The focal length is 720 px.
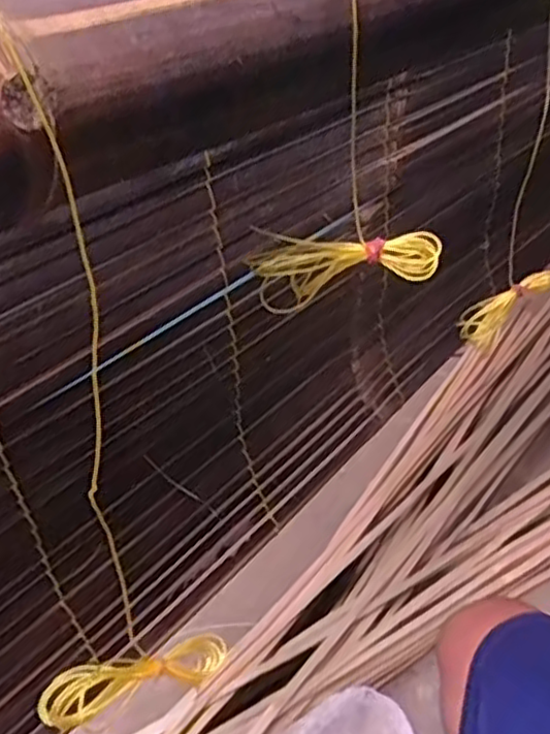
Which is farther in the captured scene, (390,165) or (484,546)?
(484,546)

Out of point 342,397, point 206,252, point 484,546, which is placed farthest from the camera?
point 484,546

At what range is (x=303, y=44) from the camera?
10.56 inches

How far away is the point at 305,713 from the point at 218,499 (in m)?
0.503

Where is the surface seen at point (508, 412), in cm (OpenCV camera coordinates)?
(44.9, 8.7, 137.7)

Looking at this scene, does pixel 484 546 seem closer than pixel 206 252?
No

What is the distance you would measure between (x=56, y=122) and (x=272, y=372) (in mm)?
312

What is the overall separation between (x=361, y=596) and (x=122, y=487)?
692mm

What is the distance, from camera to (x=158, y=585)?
47.3 centimetres

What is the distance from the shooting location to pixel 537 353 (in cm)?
147.0

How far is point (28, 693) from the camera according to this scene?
0.419m

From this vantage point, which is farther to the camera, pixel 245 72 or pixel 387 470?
pixel 387 470

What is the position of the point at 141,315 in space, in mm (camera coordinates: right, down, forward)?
(-71, -28, 388)

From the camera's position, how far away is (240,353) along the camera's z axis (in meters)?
0.463

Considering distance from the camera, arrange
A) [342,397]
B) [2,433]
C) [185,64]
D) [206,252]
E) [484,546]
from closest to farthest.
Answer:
1. [185,64]
2. [2,433]
3. [206,252]
4. [342,397]
5. [484,546]

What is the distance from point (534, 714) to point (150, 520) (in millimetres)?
393

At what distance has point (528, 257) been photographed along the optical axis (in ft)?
2.994

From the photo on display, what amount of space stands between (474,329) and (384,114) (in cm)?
16.2

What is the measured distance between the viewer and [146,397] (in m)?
0.414

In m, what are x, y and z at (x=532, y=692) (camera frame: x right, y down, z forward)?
(0.224, 0.282, 0.631)

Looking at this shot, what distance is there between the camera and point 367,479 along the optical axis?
1.271m

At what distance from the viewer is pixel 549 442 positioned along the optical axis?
1.350 m

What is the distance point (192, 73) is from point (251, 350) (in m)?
0.250
